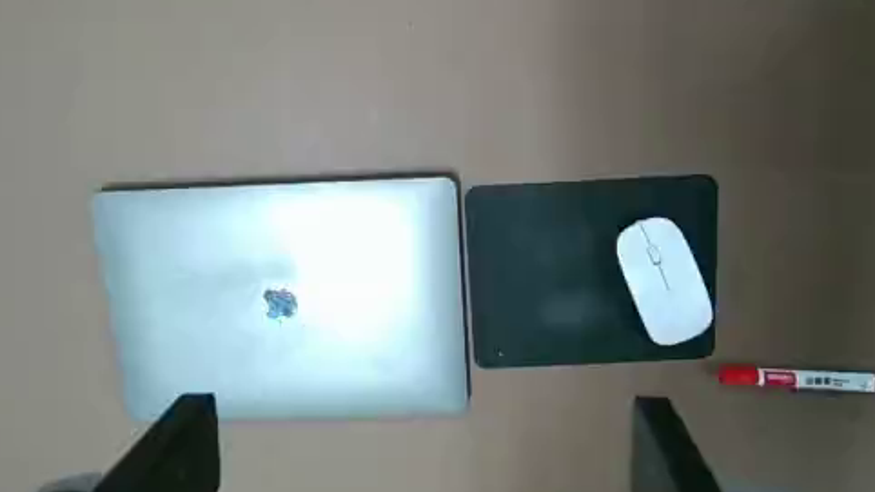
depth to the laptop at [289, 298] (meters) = 0.598
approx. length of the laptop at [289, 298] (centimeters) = 30.3
